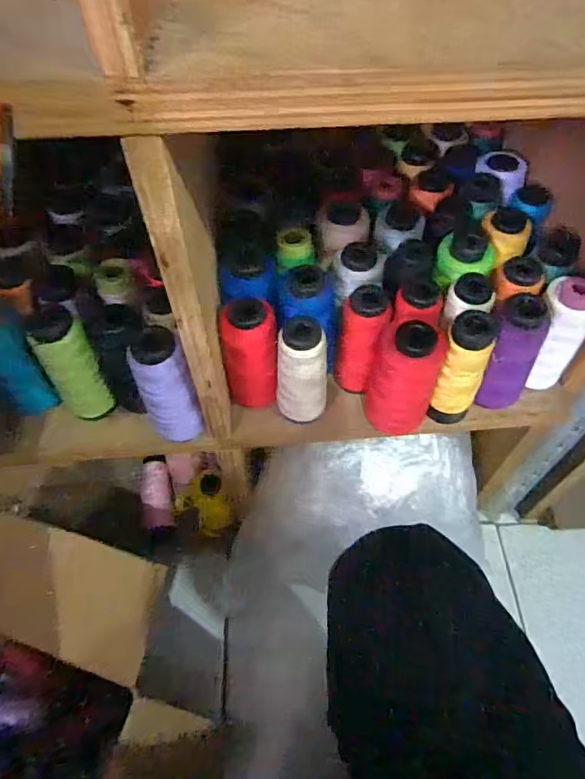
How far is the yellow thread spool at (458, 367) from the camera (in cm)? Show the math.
Endpoints: (480, 310), (444, 424)
Physical span ≈ 9.9 cm
Apparent span = sqrt((480 - 444)^2 + (424 - 310)^2) = 120 px
Focal length ≈ 510 px
Distance from the camera = focal length * physical span / apparent span = 510 * 9.9 / 120 = 42.1 cm
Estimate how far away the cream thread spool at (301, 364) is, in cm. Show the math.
Endpoints: (301, 317), (301, 423)
Physical span ≈ 8.9 cm
Apparent span = 423 - 317 = 106 px
Distance from the camera = focal length * physical span / apparent span = 510 * 8.9 / 106 = 42.8 cm
